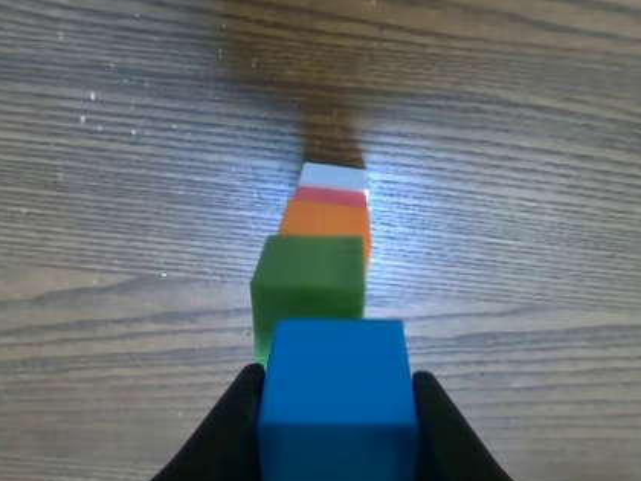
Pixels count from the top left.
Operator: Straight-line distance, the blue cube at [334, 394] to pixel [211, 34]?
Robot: 15.4cm
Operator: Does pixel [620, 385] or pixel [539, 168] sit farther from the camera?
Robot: pixel [620, 385]
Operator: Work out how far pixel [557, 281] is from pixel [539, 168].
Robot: 5.5cm
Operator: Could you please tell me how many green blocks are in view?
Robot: One green block
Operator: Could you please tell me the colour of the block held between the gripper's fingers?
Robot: The block between the fingers is blue.
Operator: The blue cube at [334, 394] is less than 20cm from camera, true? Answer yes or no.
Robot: yes
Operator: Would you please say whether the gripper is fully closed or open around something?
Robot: Open around a block
